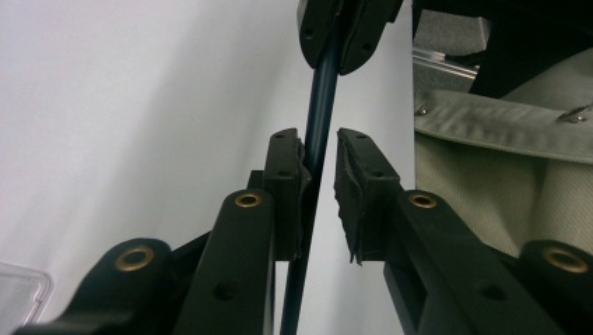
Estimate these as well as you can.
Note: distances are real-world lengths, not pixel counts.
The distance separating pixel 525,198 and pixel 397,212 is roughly 21.7 cm.
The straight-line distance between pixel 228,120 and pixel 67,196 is 10.7 cm.
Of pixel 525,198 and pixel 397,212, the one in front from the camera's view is pixel 397,212.
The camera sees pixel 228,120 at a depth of 21.6 cm.
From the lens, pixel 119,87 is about 21.6 cm away.
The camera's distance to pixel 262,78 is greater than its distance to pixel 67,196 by 6.1 cm.
